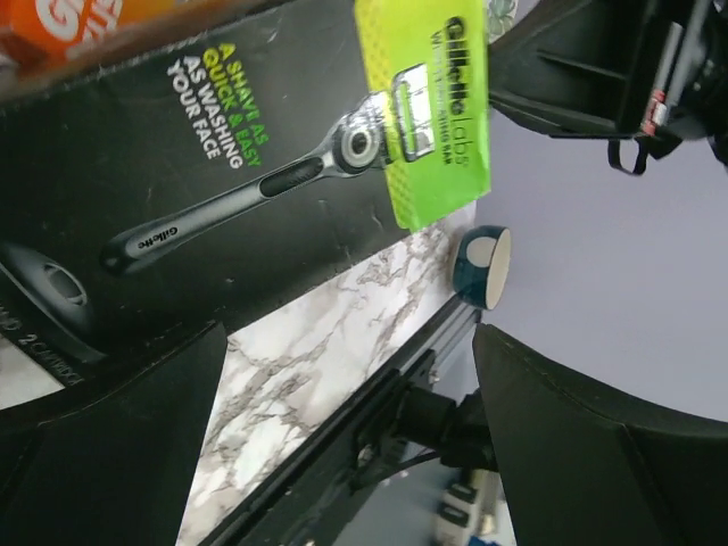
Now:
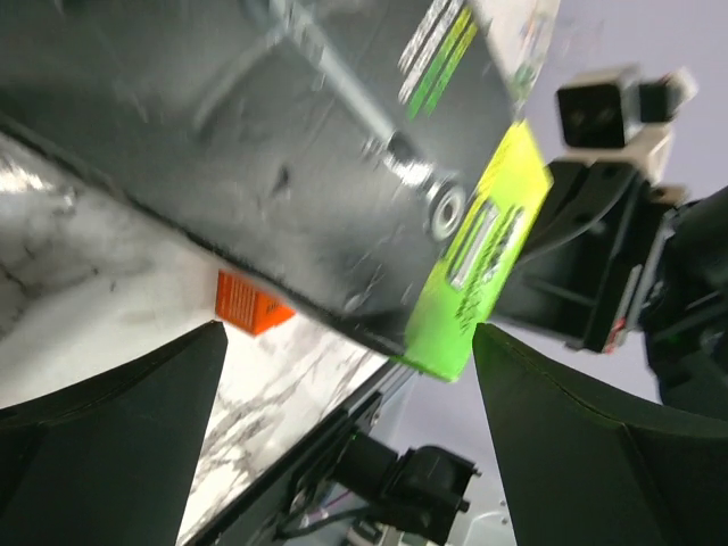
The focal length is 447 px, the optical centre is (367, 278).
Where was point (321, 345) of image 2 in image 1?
[341, 303]
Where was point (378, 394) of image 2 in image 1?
[430, 351]
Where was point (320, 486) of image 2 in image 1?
[385, 441]
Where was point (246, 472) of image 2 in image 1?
[297, 427]
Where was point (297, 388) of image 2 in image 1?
[328, 345]
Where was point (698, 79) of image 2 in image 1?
out of view
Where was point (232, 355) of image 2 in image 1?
hidden
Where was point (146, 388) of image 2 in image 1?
on the gripper
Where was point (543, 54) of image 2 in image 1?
out of view
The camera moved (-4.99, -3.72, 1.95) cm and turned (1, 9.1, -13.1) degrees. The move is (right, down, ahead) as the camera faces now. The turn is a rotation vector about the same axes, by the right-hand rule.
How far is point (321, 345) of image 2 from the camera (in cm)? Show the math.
In image 1: (341, 303)
Lens distortion: small
With the camera's turn undone = (341, 303) rotated by (-1, -9.1, 13.1) degrees = (263, 297)
Disparity in x = 263 - 321 = -58 px
Pixels from centre = 263 - 367 = -104 px
Depth = (focal length × move right - pixels from centre × move ahead) / disparity = (447 × (-4.99) - (-104) × 1.95) / (-58) = (-2230.53 - (-202.8)) / (-58) = -2027.73 / (-58) = 35.0 cm
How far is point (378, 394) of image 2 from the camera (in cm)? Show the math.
In image 1: (430, 351)
Lens distortion: small
With the camera's turn undone = (430, 351) rotated by (-1, -9.1, 13.1) degrees = (340, 363)
Disparity in x = 340 - 378 = -38 px
Pixels from centre = 340 - 367 = -27 px
Depth = (focal length × move right - pixels from centre × move ahead) / disparity = (447 × (-4.99) - (-27) × 1.95) / (-38) = (-2230.53 - (-52.65)) / (-38) = -2177.88 / (-38) = 57.3 cm
